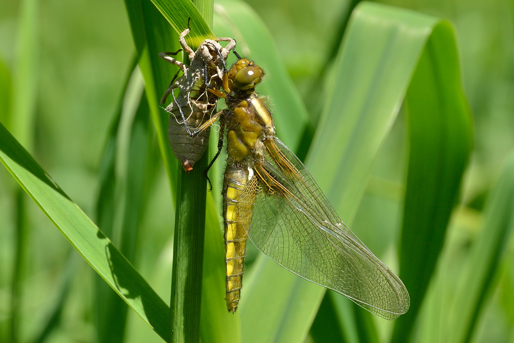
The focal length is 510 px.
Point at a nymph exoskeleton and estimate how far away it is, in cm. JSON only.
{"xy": [195, 96], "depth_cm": 8.1}
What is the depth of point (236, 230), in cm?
9.3
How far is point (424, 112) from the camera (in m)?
0.112
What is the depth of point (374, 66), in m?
0.101
